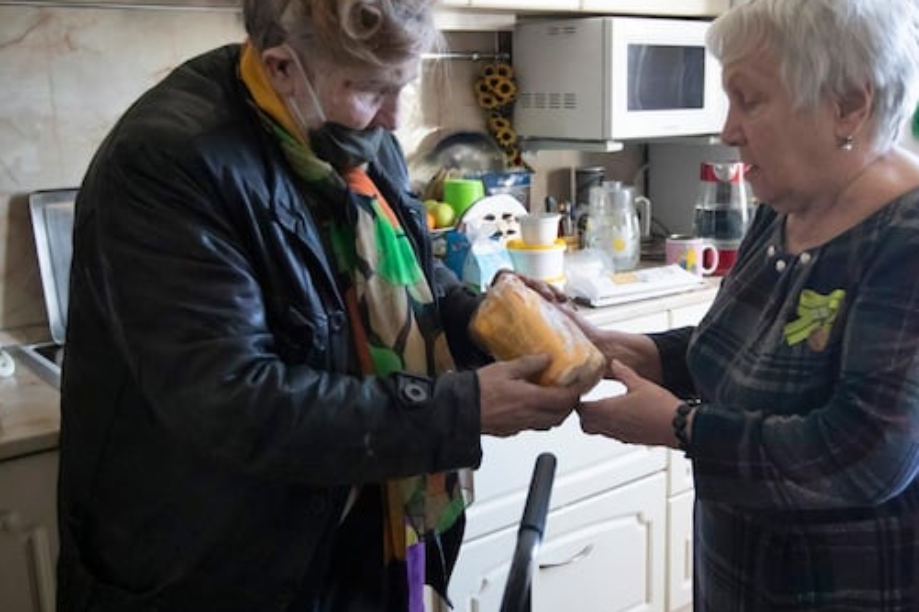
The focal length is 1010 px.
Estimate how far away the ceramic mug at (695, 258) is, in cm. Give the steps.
Endpoints: (665, 255), (719, 255)
Real span ≈ 13.5 cm
Span in the image = 719 - 665 = 54 px
Depth = focal length * real span / span in the image = 1010 * 13.5 / 54 = 252.5 cm
